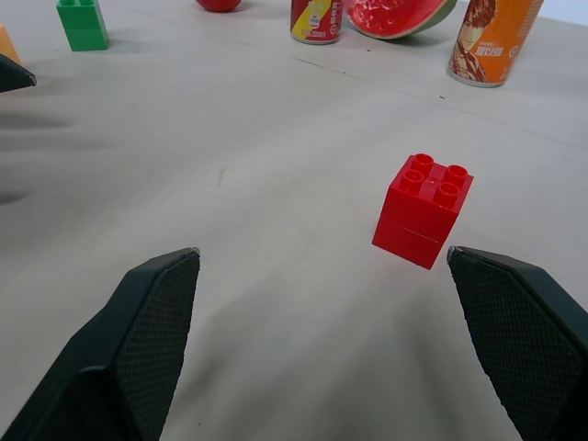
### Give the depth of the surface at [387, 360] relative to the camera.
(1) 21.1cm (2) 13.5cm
(2) 13.5cm

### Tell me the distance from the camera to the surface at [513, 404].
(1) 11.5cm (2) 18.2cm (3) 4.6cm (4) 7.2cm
(4) 7.2cm

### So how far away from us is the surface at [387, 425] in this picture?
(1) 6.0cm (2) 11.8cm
(2) 11.8cm

